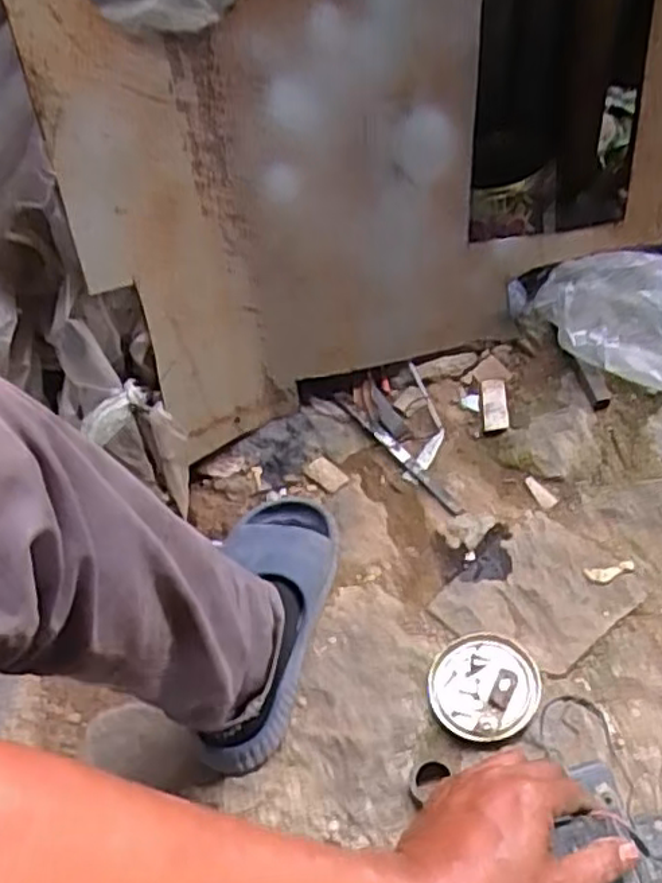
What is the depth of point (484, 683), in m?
0.777
